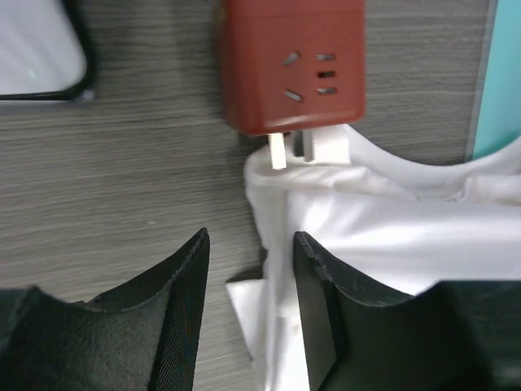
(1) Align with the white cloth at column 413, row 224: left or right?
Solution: right
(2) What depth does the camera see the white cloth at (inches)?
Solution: 6.8 inches
